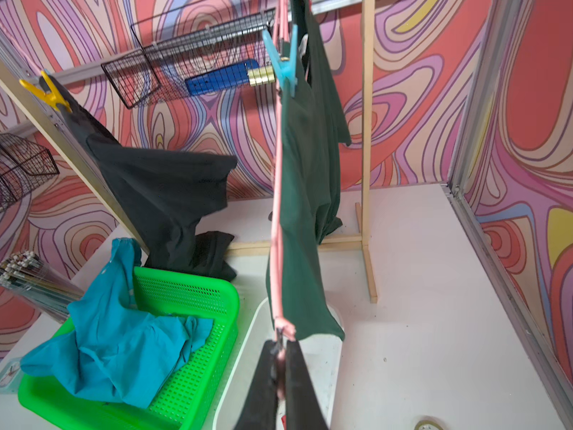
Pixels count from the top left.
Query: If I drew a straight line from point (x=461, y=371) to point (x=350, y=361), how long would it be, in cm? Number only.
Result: 17.1
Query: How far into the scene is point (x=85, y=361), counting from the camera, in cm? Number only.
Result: 43.8
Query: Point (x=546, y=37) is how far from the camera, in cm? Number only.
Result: 37.4
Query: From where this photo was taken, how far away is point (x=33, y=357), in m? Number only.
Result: 0.407
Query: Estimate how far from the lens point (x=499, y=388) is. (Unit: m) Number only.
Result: 0.362
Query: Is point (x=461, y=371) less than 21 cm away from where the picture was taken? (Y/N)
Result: N
